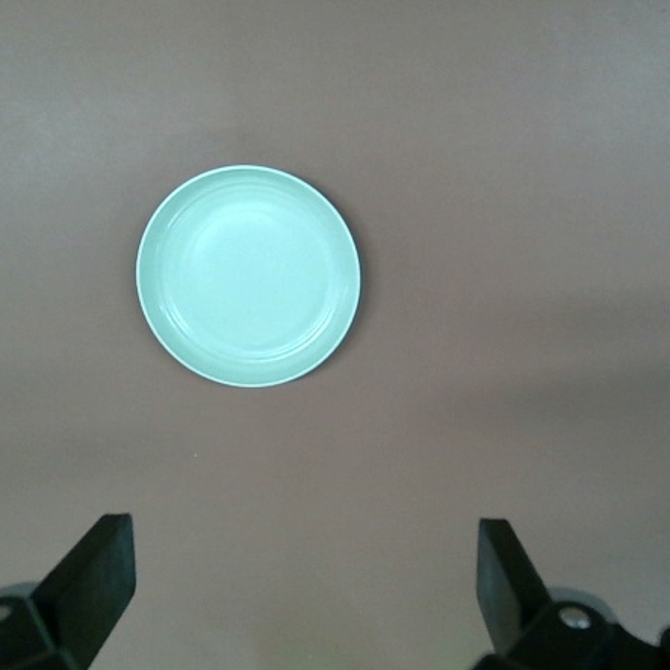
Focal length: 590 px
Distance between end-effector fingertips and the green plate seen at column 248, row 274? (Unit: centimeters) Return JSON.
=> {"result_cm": 40}
